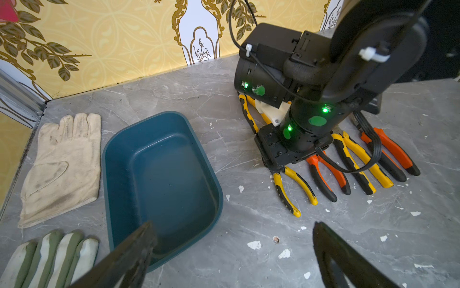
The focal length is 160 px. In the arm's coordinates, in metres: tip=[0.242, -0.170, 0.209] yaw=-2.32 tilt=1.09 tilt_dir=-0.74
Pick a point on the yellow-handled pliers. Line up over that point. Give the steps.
Yellow-handled pliers: at (286, 201)
Spot straight below the gripper: (235, 250)
Gap right in the image ≈ 0.094 m
Gap up in the image ≈ 0.068 m
Image right, in the arm's axes = (cos(yaw), sin(yaw)) = (cos(-2.32), sin(-2.32)) = (-0.681, -0.732)
Image up, in the arm's axes = (-sin(yaw), cos(yaw)) = (0.732, -0.681)
Move = gap right · image right + gap up · image up = 0.094 · (-0.681, -0.732) + 0.068 · (0.732, -0.681) = (-0.014, -0.115) m
New position = tip + move = (0.242, -0.170) + (-0.014, -0.115) = (0.228, -0.285) m
Length of the move = √((-0.014)² + (-0.115)²) = 0.116 m
Lined up before the move (within 0.02 m)? 0.116 ≥ 0.02, so no
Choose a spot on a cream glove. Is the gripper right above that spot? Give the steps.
Cream glove: at (61, 182)
Spot straight below the gripper: (235, 250)
Gap right in the image ≈ -0.360 m
Gap up in the image ≈ 0.113 m
Image right, in the arm's axes = (cos(yaw), sin(yaw)) = (cos(-2.32), sin(-2.32)) = (-0.681, -0.732)
Image up, in the arm's axes = (-sin(yaw), cos(yaw)) = (0.732, -0.681)
Move = gap right · image right + gap up · image up = -0.360 · (-0.681, -0.732) + 0.113 · (0.732, -0.681) = (0.328, 0.187) m
New position = tip + move = (0.242, -0.170) + (0.328, 0.187) = (0.570, 0.017) m
Length of the move = √(0.328² + 0.187²) = 0.378 m
Lined up (within 0.02 m)? 0.378 ≥ 0.02, so no
